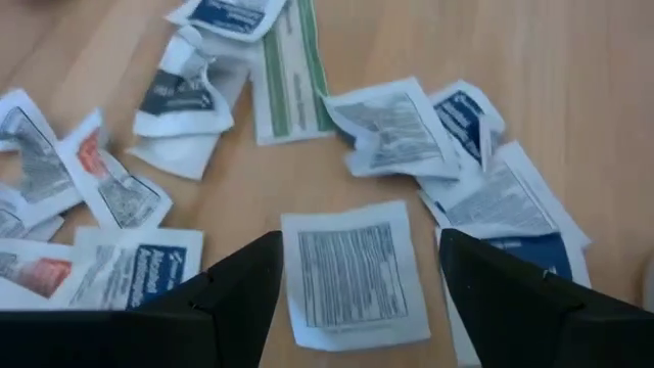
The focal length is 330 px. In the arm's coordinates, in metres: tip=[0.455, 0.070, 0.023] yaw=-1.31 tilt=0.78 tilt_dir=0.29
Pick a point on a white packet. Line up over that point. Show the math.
White packet: pixel (352, 271)
Going straight down, the gripper lands at: (357, 253)
Gap right in the image: about -0.002 m
Gap up in the image: about -0.007 m
Image right, in the arm's axes = (cos(yaw), sin(yaw)) = (cos(-1.31), sin(-1.31)) = (0.258, -0.966)
Image up, in the arm's axes = (-sin(yaw), cos(yaw)) = (0.966, 0.258)
Move = gap right * image right + gap up * image up = -0.002 * (0.258, -0.966) + (-0.007) * (0.966, 0.258) = (-0.007, 0.000) m
Goal = tip + move = (0.455, 0.070) + (-0.007, 0.000) = (0.448, 0.070) m
Length of the move = sqrt((-0.007)^2 + 0.000^2) = 0.007 m
Already lined up (within 0.02 m)? 0.007 < 0.02, so yes
